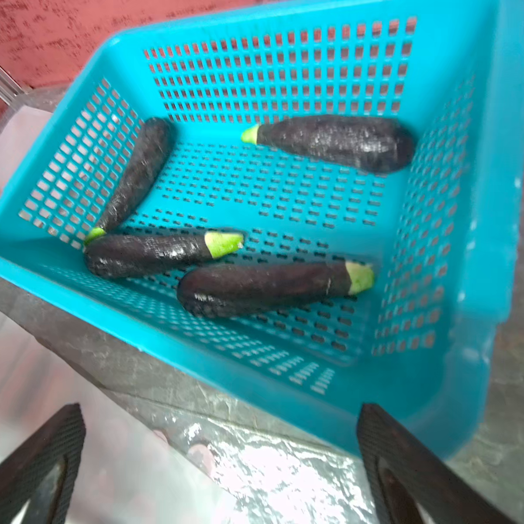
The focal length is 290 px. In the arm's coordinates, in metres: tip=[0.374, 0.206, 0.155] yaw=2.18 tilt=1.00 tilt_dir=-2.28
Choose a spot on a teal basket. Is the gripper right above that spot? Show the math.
Teal basket: at (427, 62)
Going straight down, the gripper lands at: (291, 426)
Error right in the picture ≈ 0.131 m
Error up in the picture ≈ 0.214 m
Picture right, in the arm's axes = (cos(yaw), sin(yaw)) = (cos(2.18), sin(2.18)) = (-0.572, 0.820)
Picture up, in the arm's axes = (-sin(yaw), cos(yaw)) = (-0.820, -0.572)
Move = error right × picture right + error up × picture up = 0.131 × (-0.572, 0.820) + 0.214 × (-0.820, -0.572) = (-0.250, -0.015) m
New position = tip + move = (0.374, 0.206) + (-0.250, -0.015) = (0.124, 0.191) m
Length of the move = √((-0.250)² + (-0.015)²) = 0.250 m
Lined up (within 0.02 m)? 0.250 ≥ 0.02, so no
